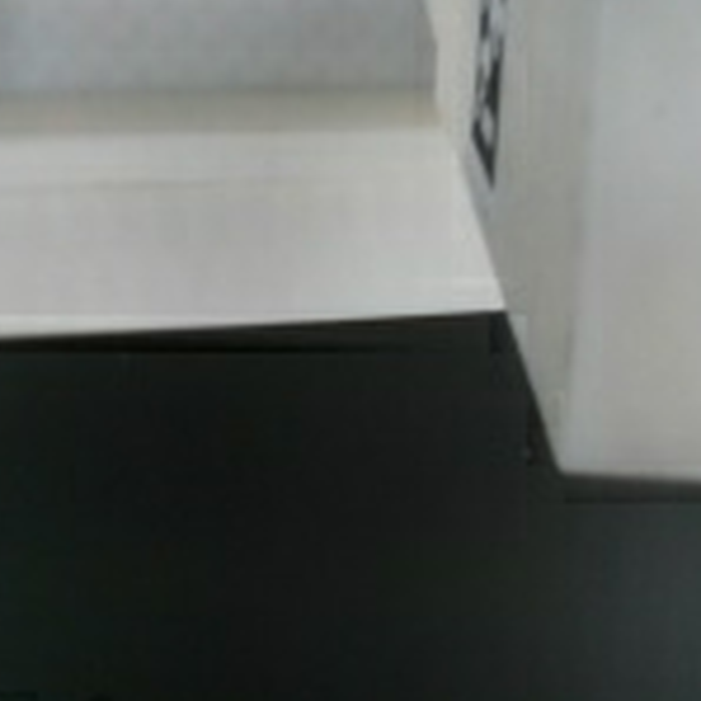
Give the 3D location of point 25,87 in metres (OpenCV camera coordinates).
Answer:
(-0.083, -0.038, 0.196)

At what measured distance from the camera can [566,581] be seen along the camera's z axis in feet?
0.792

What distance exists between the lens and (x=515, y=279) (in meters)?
0.104

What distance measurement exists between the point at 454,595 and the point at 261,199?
0.105 meters

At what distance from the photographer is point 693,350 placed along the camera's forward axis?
8.0cm

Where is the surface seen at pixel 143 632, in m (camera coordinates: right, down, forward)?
(-0.065, 0.050, 0.237)

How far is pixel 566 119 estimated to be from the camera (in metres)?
0.082

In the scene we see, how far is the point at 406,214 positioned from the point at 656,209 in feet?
0.350

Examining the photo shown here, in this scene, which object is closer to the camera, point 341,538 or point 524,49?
point 524,49

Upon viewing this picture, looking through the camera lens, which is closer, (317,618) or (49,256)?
(49,256)

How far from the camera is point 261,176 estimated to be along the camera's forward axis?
177 millimetres

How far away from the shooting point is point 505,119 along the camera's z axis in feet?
0.353

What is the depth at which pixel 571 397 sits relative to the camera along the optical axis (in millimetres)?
82

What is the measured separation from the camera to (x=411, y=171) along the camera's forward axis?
0.179 metres

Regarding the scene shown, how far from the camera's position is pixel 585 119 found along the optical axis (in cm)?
7.6

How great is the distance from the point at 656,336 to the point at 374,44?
0.421 ft

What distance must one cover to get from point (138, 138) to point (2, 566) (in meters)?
0.101

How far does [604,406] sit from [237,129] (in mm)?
115

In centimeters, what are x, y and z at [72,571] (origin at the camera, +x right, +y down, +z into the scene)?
(-8.5, 3.8, 23.1)

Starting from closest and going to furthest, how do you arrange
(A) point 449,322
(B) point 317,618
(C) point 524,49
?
(C) point 524,49 < (A) point 449,322 < (B) point 317,618

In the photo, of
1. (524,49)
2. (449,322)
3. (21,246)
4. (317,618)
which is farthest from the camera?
(317,618)

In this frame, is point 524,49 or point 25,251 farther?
point 25,251

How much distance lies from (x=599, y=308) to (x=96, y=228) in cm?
13.2
